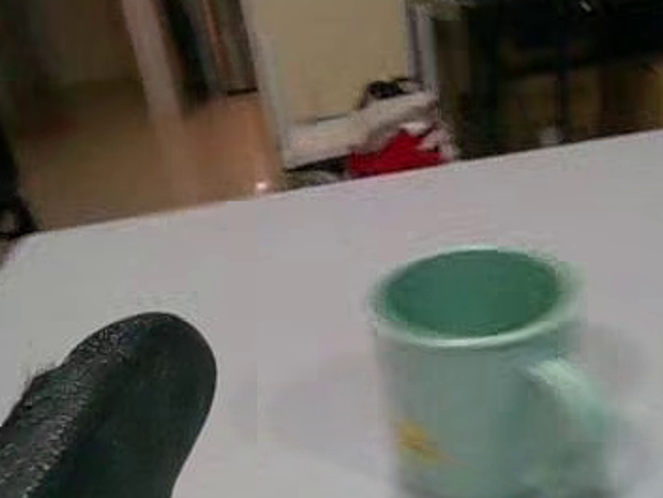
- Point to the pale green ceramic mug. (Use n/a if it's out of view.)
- (477,373)
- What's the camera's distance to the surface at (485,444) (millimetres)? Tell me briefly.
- Roughly 287 mm.
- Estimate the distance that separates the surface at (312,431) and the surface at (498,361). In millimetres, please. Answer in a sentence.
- My estimate is 122 mm.
